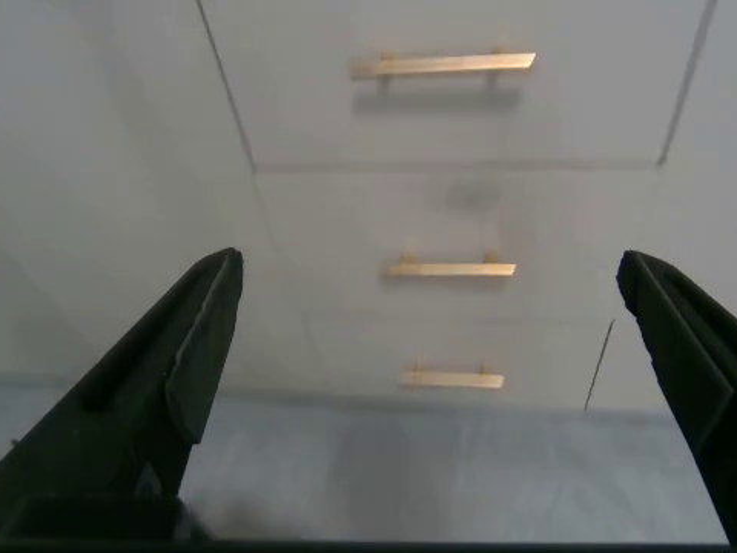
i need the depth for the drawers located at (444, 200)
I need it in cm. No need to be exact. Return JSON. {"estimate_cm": 49}
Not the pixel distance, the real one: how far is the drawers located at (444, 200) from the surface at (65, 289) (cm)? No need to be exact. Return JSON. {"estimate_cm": 56}
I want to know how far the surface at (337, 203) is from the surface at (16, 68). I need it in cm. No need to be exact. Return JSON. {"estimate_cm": 31}
